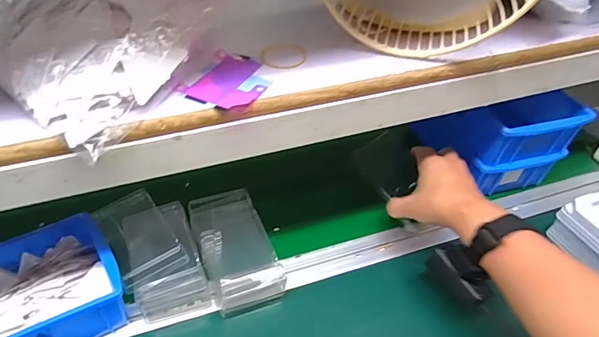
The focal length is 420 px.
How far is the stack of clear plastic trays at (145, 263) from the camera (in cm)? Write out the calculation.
Edges: (131, 193), (183, 314)
Real span ~ 15.3 cm
Span in pixels = sqrt((183 - 131)**2 + (314 - 193)**2) = 132 px
Depth = focal length * real span / span in pixels = 420 * 15.3 / 132 = 48.7 cm
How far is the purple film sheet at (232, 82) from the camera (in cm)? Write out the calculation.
Edges: (183, 92), (270, 82)
Real span ~ 7.5 cm
Span in pixels = sqrt((270 - 183)**2 + (92 - 82)**2) = 88 px
Depth = focal length * real span / span in pixels = 420 * 7.5 / 88 = 35.8 cm
